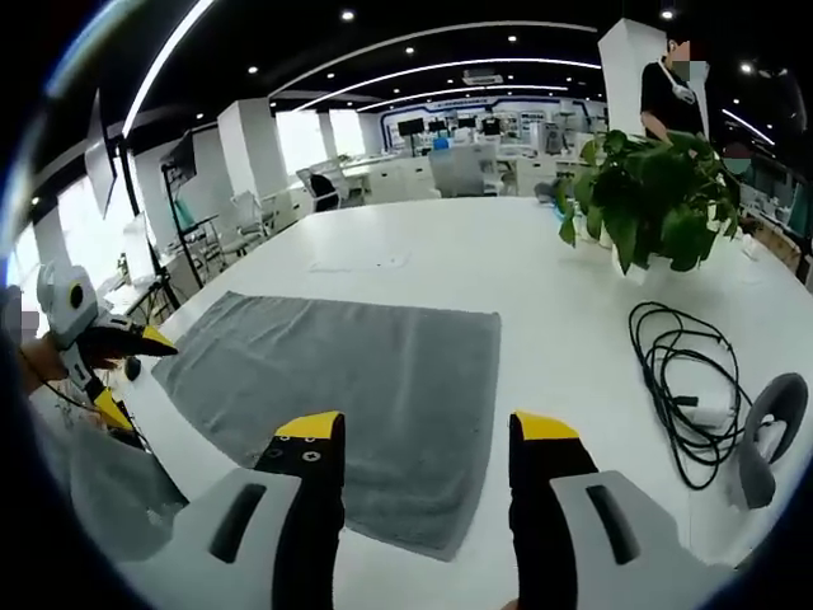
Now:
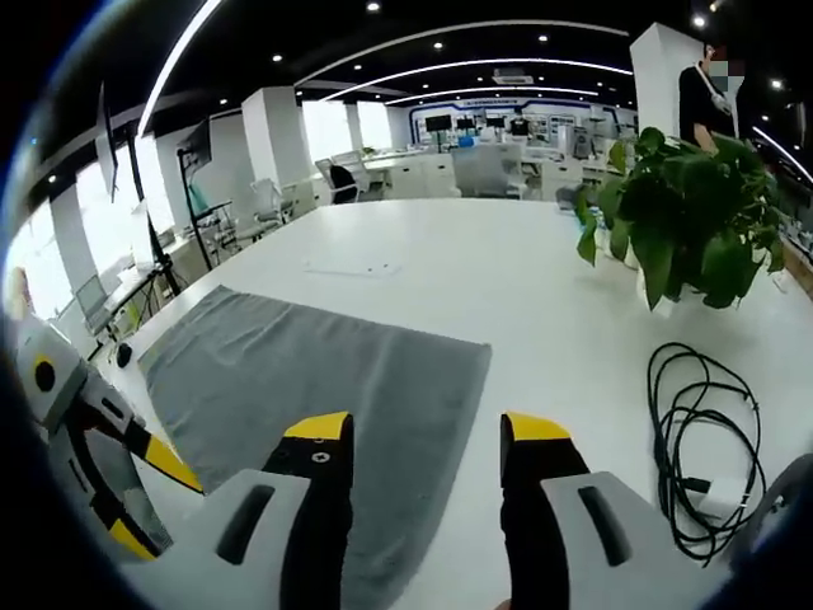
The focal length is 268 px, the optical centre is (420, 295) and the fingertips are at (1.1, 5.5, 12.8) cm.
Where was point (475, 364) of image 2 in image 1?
[489, 331]
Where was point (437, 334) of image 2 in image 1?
[452, 310]
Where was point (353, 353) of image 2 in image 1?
[384, 333]
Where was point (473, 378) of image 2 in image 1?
[490, 341]
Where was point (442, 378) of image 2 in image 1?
[465, 344]
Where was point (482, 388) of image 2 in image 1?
[498, 347]
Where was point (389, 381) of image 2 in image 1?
[420, 353]
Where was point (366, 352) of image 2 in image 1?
[394, 332]
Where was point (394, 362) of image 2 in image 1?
[420, 337]
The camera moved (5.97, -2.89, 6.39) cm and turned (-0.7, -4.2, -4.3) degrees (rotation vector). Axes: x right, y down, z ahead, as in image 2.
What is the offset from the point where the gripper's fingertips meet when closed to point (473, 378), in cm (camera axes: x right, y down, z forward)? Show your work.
In image 1: (490, 341)
Lens distortion: small
Without the rotation = (490, 341) rotated by (0.7, 4.2, 4.3) degrees = (508, 345)
Parallax in x = 508 − 473 = 35 px
Pixels from centre = 508 − 420 = 88 px
Depth = (focal length × move right − pixels from centre × move ahead) ÷ parallax = (268 × 5.97 − 88 × 6.39) ÷ 35 = (1599.96 − 562.32) ÷ 35 = 1037.64 ÷ 35 = 29.6 cm
Right of the camera ≈ 6.1 cm
Down from the camera ≈ 9.6 cm
From the fingertips = (right, down, depth) − fingertips = (6.1, 9.6, 29.6) − (1.1, 5.5, 12.8) = (5.0, 4.1, 16.8) cm
Would closing now pinch that exact spot? no
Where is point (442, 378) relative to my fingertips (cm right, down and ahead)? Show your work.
In image 1: (465, 344)
Lens distortion: small
Without the rotation = (465, 344) rotated by (0.7, 4.2, 4.3) degrees = (482, 345)
Parallax in x = 482 − 442 = 40 px
Pixels from centre = 482 − 420 = 62 px
Depth = (focal length × move right − pixels from centre × move ahead) ÷ parallax = (268 × 5.97 − 62 × 6.39) ÷ 40 = (1599.96 − 396.18) ÷ 40 = 1203.78 ÷ 40 = 30.1 cm
Right of the camera ≈ 2.6 cm
Down from the camera ≈ 9.6 cm
From the fingertips = (right, down, depth) − fingertips = (2.6, 9.6, 30.1) − (1.1, 5.5, 12.8) = (1.5, 4.1, 17.3) cm
Would closing now pinch that exact spot? no
